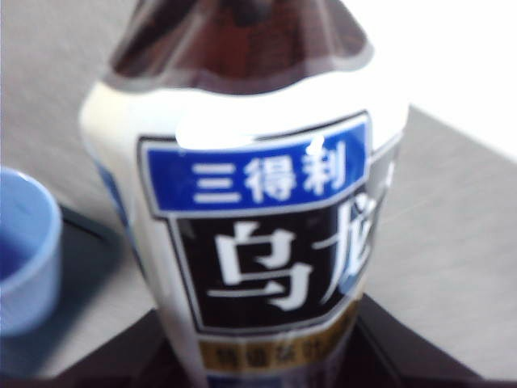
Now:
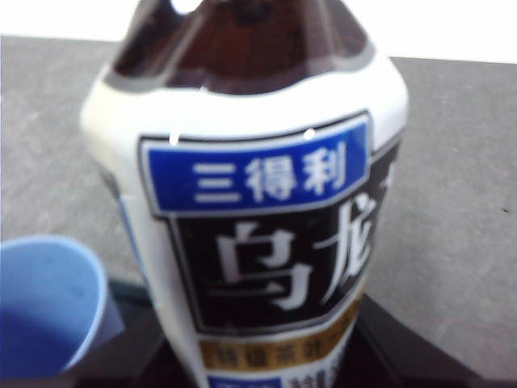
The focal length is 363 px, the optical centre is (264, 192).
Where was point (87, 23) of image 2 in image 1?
out of view
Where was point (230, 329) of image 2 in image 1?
moved
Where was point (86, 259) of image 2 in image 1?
[46, 198]
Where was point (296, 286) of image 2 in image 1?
moved
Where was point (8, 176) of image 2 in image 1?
out of view
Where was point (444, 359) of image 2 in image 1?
on the gripper
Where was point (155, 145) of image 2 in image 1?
moved
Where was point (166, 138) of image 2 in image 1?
moved
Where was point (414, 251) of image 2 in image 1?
hidden
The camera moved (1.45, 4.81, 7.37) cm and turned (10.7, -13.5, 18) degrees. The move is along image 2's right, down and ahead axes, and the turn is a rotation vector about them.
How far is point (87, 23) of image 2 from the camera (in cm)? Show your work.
Match in image 1: out of view, so can't triangulate
Estimated depth ≈ 58.4 cm
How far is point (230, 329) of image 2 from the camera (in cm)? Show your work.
Match in image 1: it moved, so can't triangulate
Estimated depth ≈ 6.4 cm
